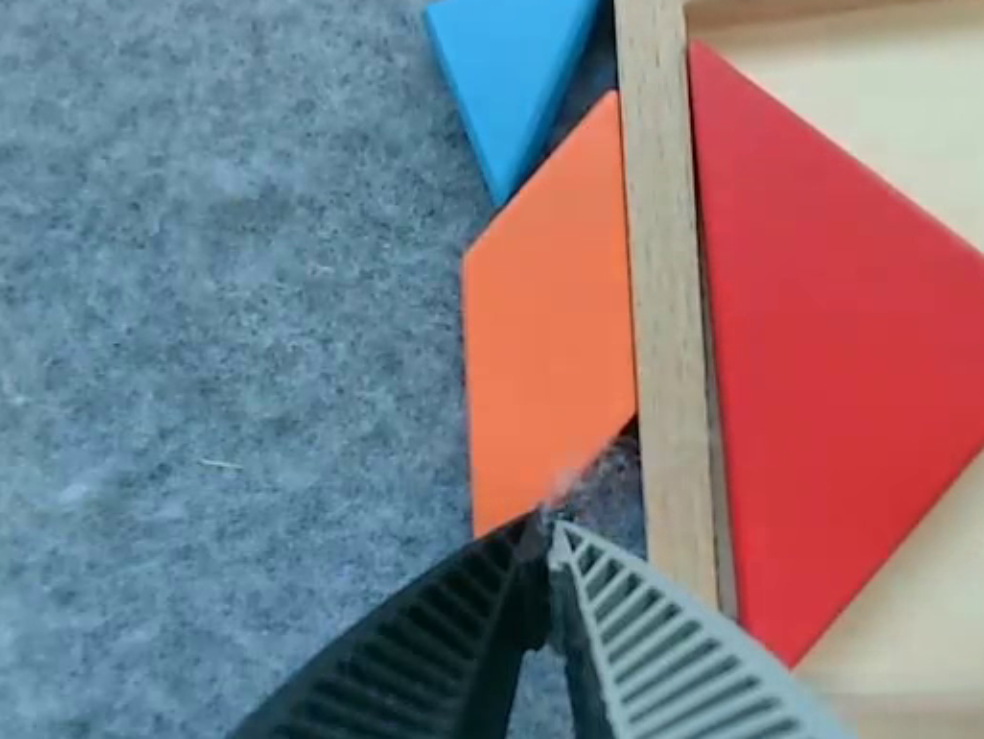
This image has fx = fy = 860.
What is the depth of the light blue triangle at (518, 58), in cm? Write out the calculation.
Physical span ~ 2.4 cm
Endpoints: (424, 22), (575, 80)
Span in pixels = sqrt((575 - 424)**2 + (80 - 22)**2) = 162 px
Depth = focal length * physical span / span in pixels = 860 * 2.4 / 162 = 12.7 cm
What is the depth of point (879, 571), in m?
0.12
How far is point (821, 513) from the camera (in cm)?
11.8
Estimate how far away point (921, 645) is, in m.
0.12
